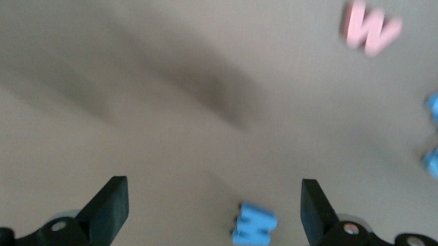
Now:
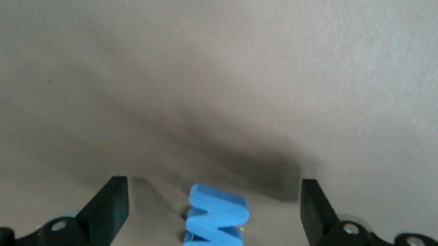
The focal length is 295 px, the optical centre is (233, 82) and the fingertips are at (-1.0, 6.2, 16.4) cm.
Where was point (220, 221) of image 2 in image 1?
[258, 226]
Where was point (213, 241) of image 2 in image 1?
[252, 238]
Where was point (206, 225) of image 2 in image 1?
[249, 228]
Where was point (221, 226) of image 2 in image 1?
[259, 230]
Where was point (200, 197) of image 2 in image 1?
[248, 213]
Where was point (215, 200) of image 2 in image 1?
[256, 214]
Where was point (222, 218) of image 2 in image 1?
[260, 225]
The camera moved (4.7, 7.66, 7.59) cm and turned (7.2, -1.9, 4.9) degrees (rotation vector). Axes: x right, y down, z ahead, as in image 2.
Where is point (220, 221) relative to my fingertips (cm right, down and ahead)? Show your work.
Same point in image 1: (258, 226)
Lens distortion: small
With the camera's turn undone = (258, 226) rotated by (-7.2, 1.9, -4.9) degrees = (285, 272)
Shift in x = 285 − 220 = 65 px
Pixels from centre = 285 − 233 = 52 px
Depth = (focal length × move right − pixels from centre × move ahead) ÷ shift = (295 × 4.7 − 52 × 7.59) ÷ 65 = (1386.5 − 394.68) ÷ 65 = 991.82 ÷ 65 = 15.3 cm
Right of the camera = (x − centre x) × depth ÷ focal length = (220 − 233) × 15.3 ÷ 295 = -0.7 cm
Down from the camera = (y − centre y) × depth ÷ focal length = (221 − 82) × 15.3 ÷ 295 = 7.2 cm
From the fingertips = (right, down, depth) − fingertips = (-0.7, 7.2, 15.3) − (-1.0, 6.2, 16.4) = (0.3, 1.0, -1.1) cm
Is that point where the fingertips would close? yes
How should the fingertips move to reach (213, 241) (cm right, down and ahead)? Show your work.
Same point in image 1: (252, 238)
Lens distortion: small
With the camera's turn undone = (252, 238) rotated by (-7.2, 1.9, -4.9) degrees = (280, 287)
Shift in x = 280 − 213 = 67 px
Pixels from centre = 280 − 233 = 47 px
Depth = (focal length × move right − pixels from centre × move ahead) ÷ shift = (295 × 4.7 − 47 × 7.59) ÷ 67 = (1386.5 − 356.73) ÷ 67 = 1029.77 ÷ 67 = 15.4 cm
Right of the camera = (x − centre x) × depth ÷ focal length = (213 − 233) × 15.4 ÷ 295 = -1.0 cm
Down from the camera = (y − centre y) × depth ÷ focal length = (241 − 82) × 15.4 ÷ 295 = 8.3 cm
From the fingertips = (right, down, depth) − fingertips = (-1.0, 8.3, 15.4) − (-1.0, 6.2, 16.4) = (0.0, 2.1, -1.0) cm
Is that point where the fingertips would close? no
